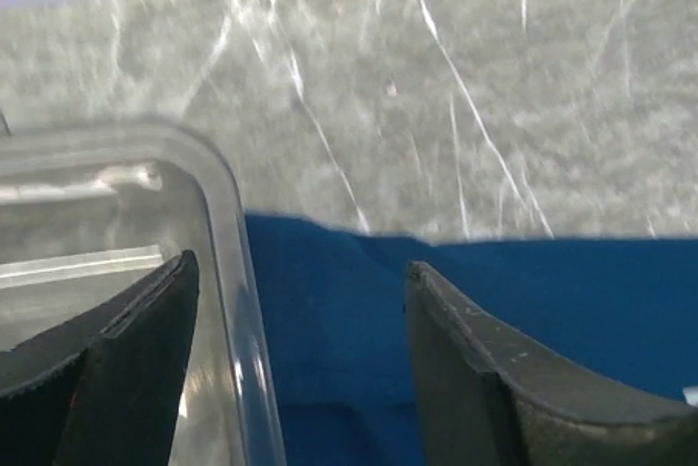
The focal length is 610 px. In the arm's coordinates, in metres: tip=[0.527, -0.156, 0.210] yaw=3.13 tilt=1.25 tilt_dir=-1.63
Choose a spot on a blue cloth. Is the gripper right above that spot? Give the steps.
Blue cloth: at (663, 317)
Where the gripper would land: (270, 357)
Offset right in the image ≈ 0.226 m
Offset up in the image ≈ 0.028 m
Image right, in the arm's axes = (cos(yaw), sin(yaw)) = (cos(3.13), sin(3.13)) = (-1.000, 0.012)
Image up, in the arm's axes = (-sin(yaw), cos(yaw)) = (-0.012, -1.000)
Move = offset right × image right + offset up × image up = 0.226 × (-1.000, 0.012) + 0.028 × (-0.012, -1.000) = (-0.226, -0.025) m
Target = tip + move = (0.527, -0.156) + (-0.226, -0.025) = (0.301, -0.181) m
Length of the move = √((-0.226)² + (-0.025)²) = 0.227 m
Lined up (within 0.02 m)? 0.227 ≥ 0.02, so no
